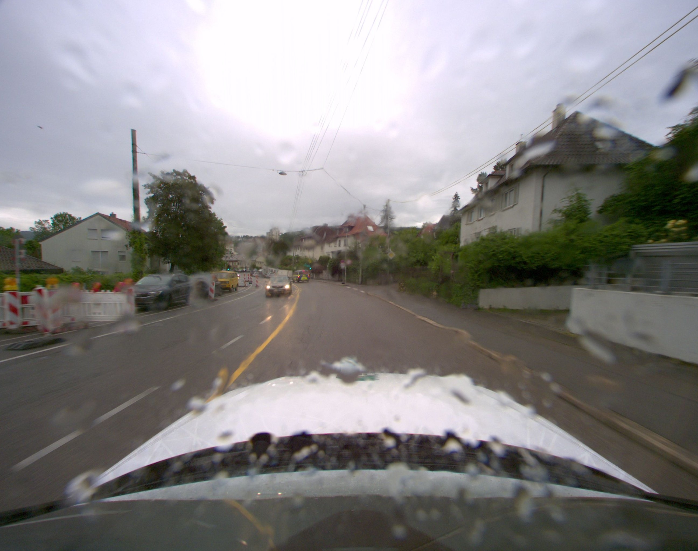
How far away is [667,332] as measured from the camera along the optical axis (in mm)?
4321

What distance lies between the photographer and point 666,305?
4.36 meters

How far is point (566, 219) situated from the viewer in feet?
41.5

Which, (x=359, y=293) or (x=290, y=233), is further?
(x=290, y=233)

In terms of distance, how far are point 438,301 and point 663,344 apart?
8703mm

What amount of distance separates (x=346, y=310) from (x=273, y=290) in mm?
9646

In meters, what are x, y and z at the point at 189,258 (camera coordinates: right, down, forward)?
(-21.41, -1.94, 33.98)

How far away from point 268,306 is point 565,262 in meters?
12.6

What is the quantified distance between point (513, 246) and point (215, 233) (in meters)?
36.6

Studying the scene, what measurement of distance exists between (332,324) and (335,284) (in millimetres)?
25151

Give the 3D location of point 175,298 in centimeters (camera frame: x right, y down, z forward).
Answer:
(-887, 119, 1296)

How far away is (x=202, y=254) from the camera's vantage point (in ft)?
117

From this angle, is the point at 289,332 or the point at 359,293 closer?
the point at 289,332

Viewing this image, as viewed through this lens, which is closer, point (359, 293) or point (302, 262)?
point (359, 293)

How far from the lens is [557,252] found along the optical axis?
964 centimetres

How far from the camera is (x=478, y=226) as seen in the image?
2415cm

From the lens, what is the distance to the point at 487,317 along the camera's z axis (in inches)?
327

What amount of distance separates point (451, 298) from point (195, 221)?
32809 millimetres

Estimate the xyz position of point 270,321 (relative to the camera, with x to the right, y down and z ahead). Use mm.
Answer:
(-2694, 1532, 8458)

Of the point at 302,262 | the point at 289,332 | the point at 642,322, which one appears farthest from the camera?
the point at 302,262

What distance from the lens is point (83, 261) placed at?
32668mm

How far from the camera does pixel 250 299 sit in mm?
16068

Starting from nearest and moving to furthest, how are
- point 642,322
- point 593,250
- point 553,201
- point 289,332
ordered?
point 642,322 < point 289,332 < point 593,250 < point 553,201
